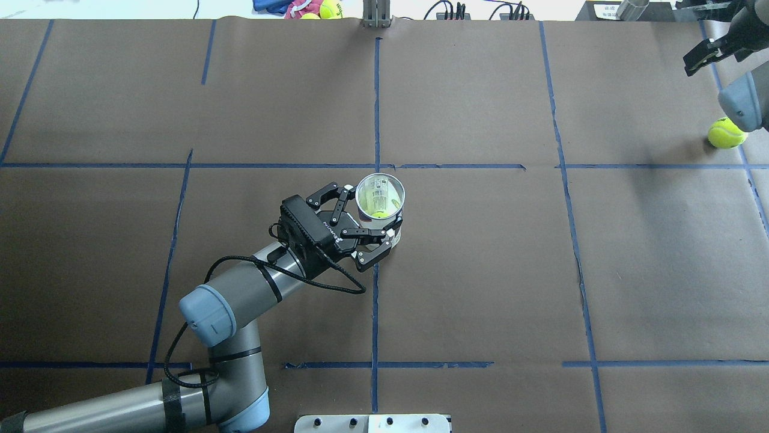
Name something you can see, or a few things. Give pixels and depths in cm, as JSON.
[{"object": "clear plastic tennis ball can", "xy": [376, 194], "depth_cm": 71.7}, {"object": "pink cloth", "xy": [296, 9], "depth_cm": 115.8}, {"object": "tennis balls beside cloth", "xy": [328, 9], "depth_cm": 111.3}, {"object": "aluminium frame post", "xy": [376, 13], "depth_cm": 99.1}, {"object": "blue cloth", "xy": [279, 8], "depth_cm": 117.7}, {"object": "small metal cylinder", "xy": [630, 9], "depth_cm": 106.9}]
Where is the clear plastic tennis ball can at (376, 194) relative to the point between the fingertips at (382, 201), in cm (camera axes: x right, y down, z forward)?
-1.1, -1.4, 3.8
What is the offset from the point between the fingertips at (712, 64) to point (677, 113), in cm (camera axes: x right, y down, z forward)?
3.3, 6.0, 14.1
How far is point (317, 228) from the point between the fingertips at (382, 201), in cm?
17.5
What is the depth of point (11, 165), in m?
0.89
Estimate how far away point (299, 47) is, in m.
1.01
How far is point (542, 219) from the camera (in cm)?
85.8
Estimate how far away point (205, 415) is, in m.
0.58
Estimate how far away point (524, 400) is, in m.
0.74
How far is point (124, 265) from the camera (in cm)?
81.9
